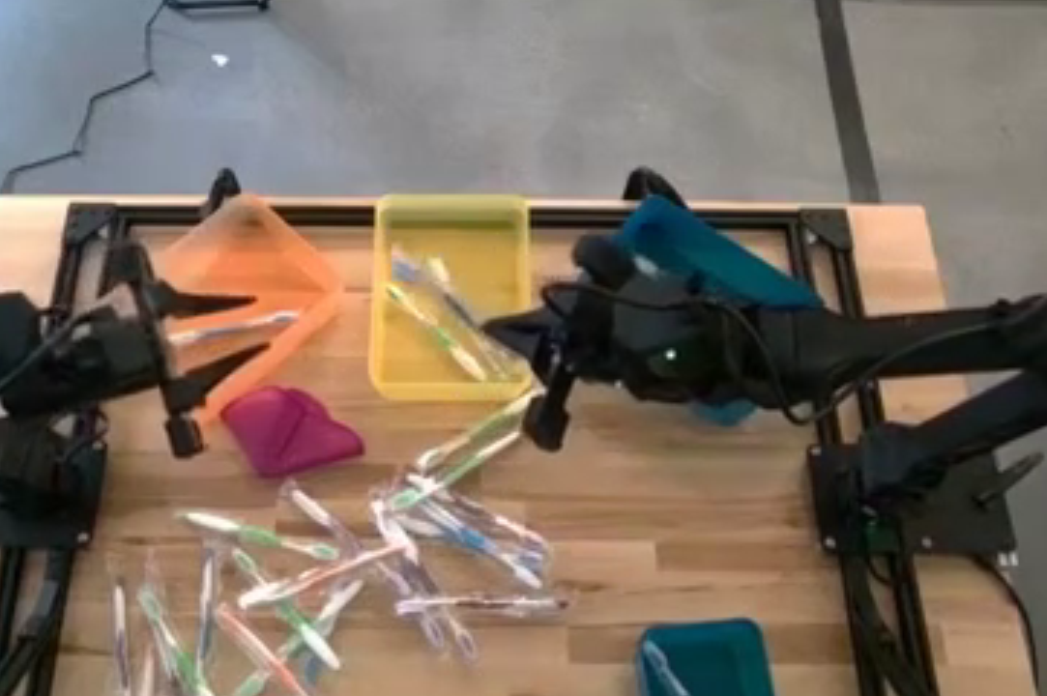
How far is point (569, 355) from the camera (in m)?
0.71
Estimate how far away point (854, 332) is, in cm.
69.4
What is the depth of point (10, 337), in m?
0.66
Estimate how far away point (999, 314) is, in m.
0.67
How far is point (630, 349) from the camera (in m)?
0.74
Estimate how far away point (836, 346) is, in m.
0.69
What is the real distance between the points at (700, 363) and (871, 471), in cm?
35.1
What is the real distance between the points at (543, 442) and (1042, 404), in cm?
40.1
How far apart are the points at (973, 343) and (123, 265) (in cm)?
64.4
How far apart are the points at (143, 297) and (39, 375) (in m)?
0.11
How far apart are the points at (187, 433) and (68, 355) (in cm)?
11.2
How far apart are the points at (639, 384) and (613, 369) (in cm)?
2.5
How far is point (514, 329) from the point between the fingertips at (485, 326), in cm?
2.9
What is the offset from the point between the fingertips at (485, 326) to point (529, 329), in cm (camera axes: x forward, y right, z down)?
-2.1, 3.7, 0.3
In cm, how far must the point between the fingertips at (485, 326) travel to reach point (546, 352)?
7.4
